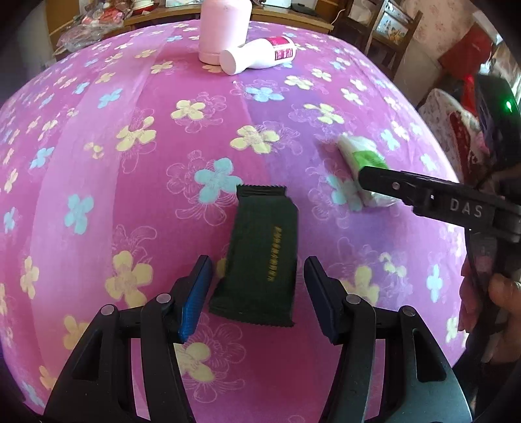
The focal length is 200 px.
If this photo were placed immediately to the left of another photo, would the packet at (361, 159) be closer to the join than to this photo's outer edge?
yes

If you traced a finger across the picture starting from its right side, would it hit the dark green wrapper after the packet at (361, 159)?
yes

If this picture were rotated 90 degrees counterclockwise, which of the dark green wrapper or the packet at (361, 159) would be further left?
the packet

